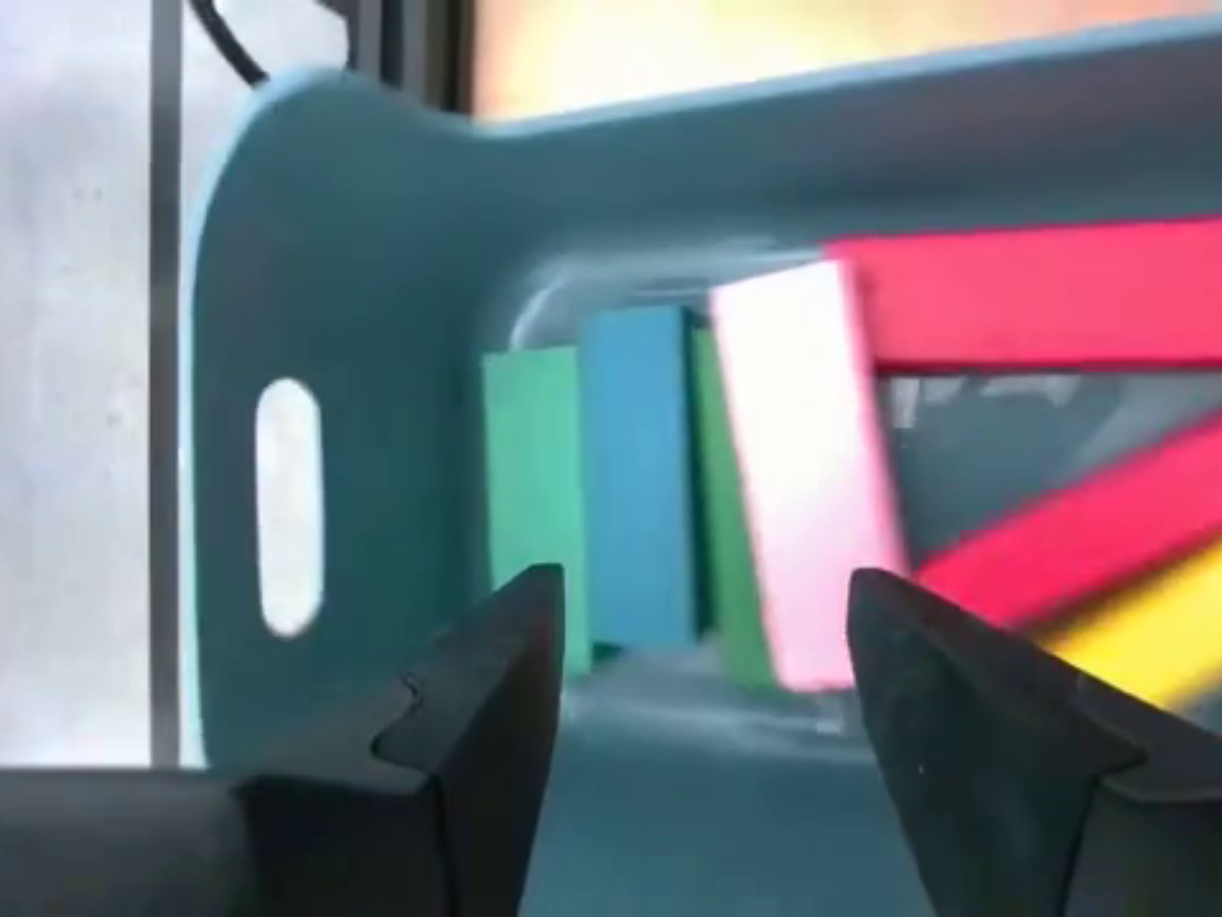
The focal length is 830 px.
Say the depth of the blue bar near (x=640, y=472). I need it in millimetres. 170 millimetres.
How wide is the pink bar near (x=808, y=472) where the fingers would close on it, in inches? 1.0 inches.
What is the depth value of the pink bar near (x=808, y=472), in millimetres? 142 millimetres.
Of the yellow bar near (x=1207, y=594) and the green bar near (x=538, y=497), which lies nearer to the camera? The yellow bar.
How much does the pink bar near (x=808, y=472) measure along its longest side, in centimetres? 7.1 centimetres.
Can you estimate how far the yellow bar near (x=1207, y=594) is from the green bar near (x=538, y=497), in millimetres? 124 millimetres.
